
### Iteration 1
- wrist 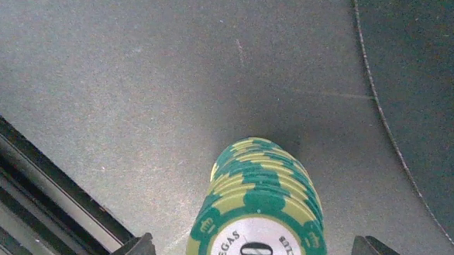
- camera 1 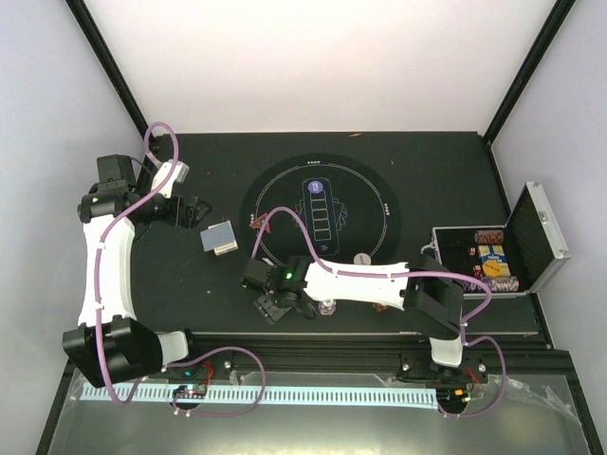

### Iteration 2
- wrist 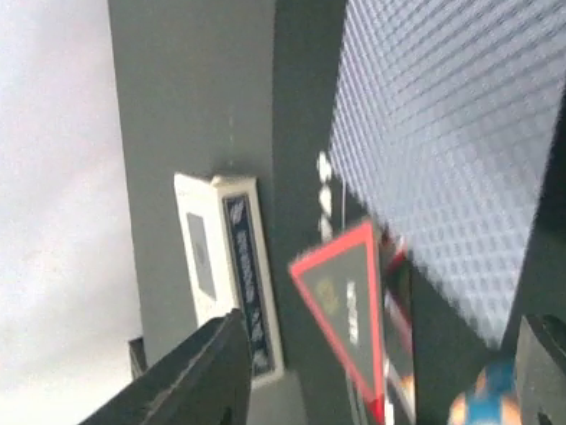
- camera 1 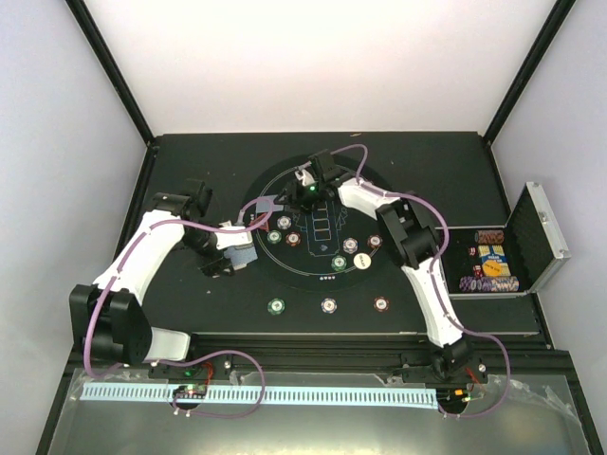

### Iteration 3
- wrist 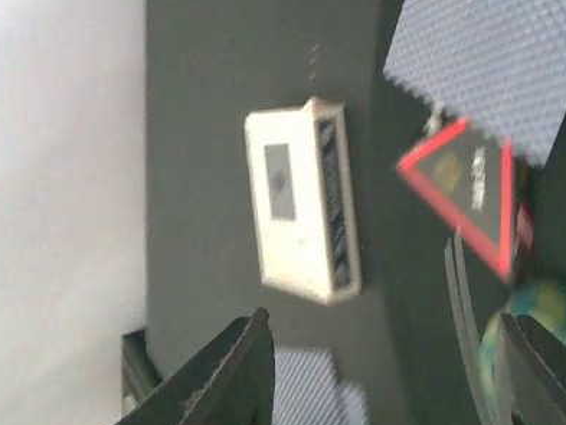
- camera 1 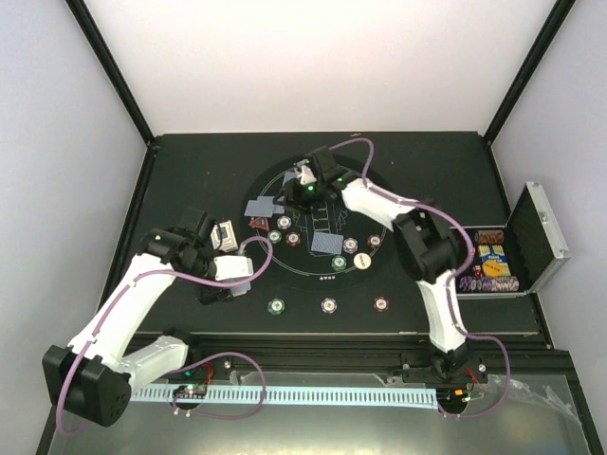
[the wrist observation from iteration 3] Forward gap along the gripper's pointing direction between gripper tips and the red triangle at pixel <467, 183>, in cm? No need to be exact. approximately 10 centimeters
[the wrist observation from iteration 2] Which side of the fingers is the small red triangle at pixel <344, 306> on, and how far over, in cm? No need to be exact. 1 centimeter to the left
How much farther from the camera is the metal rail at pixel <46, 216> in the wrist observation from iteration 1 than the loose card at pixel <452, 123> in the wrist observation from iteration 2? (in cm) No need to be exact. 3 centimeters
